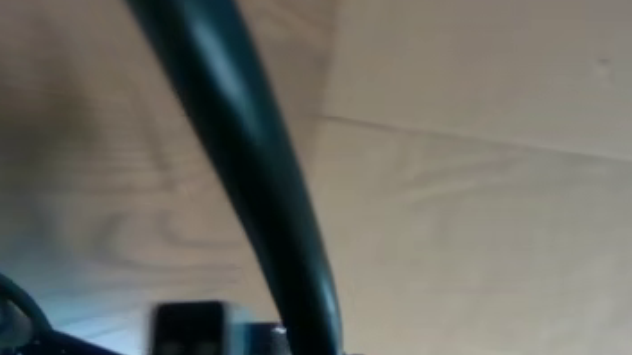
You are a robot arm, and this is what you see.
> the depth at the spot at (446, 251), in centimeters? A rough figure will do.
81 cm
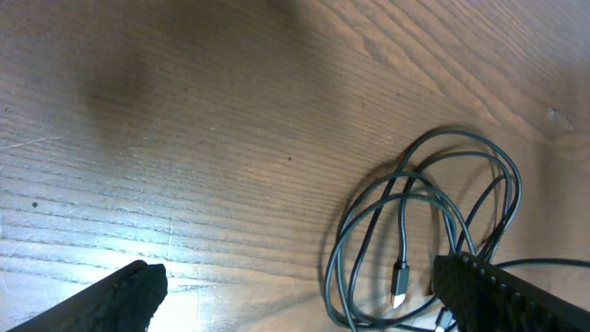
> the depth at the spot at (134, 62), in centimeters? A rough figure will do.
15 cm
